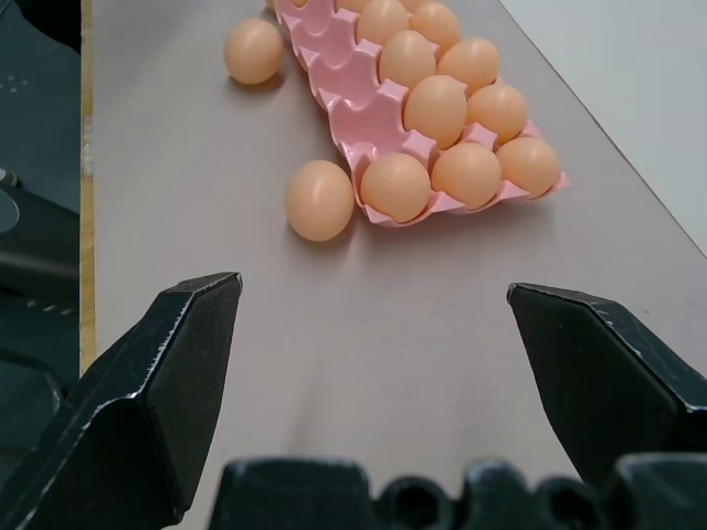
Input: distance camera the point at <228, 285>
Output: 0.094 m.
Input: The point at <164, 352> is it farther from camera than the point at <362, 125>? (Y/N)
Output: N.
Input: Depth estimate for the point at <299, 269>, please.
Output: 0.230 m.
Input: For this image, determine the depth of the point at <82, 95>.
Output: 0.292 m.
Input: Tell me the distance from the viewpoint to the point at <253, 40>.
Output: 0.292 m.
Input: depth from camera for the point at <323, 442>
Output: 0.185 m.
